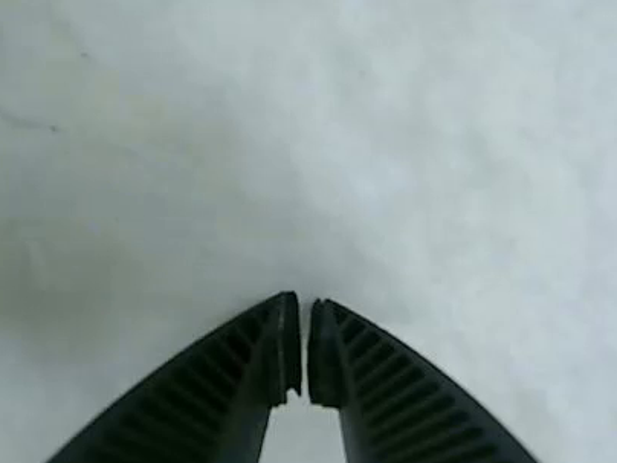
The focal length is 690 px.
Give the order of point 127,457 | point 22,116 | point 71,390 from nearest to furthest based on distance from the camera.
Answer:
point 127,457 → point 22,116 → point 71,390

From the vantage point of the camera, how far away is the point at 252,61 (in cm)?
10.7

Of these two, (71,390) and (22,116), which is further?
(71,390)

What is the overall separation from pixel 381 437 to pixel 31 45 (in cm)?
7.8

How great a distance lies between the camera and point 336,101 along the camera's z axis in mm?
109

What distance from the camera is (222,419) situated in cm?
9.6

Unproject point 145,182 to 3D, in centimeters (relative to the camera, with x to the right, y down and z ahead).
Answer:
(-2.7, -0.8, 11.5)

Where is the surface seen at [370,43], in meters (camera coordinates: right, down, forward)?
(0.009, -0.029, 0.105)

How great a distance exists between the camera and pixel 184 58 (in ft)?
0.350

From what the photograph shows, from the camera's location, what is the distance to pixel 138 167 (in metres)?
0.114

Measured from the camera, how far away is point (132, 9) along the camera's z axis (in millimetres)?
104

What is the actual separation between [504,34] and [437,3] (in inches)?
0.44

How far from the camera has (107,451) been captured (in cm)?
8.9

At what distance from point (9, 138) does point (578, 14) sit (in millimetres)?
91

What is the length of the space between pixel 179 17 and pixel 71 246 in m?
0.045

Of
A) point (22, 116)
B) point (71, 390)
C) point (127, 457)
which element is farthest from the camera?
point (71, 390)

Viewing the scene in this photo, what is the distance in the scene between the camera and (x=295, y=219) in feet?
0.384

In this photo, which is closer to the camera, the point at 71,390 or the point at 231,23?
the point at 231,23

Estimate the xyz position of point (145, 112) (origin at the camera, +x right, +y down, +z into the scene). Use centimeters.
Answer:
(-2.6, -1.9, 11.1)

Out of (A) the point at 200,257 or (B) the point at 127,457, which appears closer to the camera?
(B) the point at 127,457

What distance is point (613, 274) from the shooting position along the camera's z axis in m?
0.119
